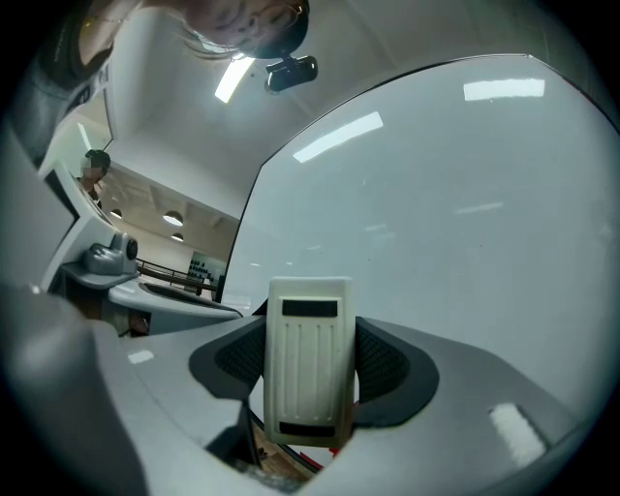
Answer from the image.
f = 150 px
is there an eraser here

yes

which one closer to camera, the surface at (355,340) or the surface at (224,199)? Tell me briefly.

The surface at (355,340) is nearer.

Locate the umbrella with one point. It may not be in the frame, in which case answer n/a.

n/a

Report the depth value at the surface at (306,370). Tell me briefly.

About 2.6 inches.

